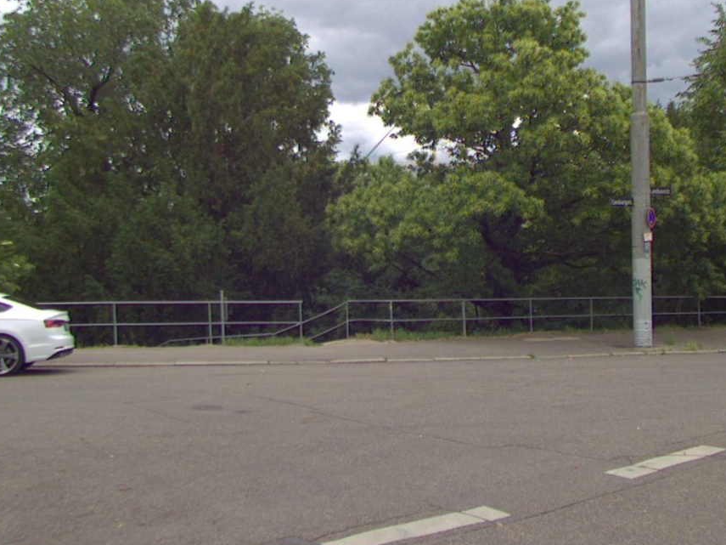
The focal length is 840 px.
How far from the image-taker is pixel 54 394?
10930mm

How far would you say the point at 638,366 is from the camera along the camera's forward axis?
1442 centimetres

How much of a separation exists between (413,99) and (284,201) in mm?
4291

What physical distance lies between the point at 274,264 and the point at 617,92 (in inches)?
377

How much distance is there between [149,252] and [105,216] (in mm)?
1622

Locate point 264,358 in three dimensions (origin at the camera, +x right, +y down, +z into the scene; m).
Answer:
(-1.95, 1.62, 16.65)

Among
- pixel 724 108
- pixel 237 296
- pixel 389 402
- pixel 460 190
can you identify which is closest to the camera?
pixel 389 402

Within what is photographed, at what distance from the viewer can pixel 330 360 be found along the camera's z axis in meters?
16.7

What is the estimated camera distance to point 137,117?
26.7m

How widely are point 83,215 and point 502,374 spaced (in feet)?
43.4

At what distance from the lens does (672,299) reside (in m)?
32.6

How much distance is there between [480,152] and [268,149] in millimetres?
6243

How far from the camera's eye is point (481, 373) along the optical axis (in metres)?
13.1

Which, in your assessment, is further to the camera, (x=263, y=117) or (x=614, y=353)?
(x=263, y=117)

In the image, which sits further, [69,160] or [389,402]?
[69,160]

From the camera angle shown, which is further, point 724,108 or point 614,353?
point 724,108

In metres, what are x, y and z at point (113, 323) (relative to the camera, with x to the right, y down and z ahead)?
(-6.88, 1.35, 23.09)

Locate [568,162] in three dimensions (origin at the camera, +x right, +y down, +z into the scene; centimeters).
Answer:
(491, -252, 2027)

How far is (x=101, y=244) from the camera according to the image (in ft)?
78.8

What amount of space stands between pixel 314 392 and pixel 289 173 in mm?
13072

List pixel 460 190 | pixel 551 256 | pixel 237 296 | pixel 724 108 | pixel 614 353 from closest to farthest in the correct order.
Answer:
pixel 614 353 → pixel 460 190 → pixel 237 296 → pixel 551 256 → pixel 724 108

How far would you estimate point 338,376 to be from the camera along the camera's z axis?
12965 mm

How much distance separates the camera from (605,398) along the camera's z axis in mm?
10470
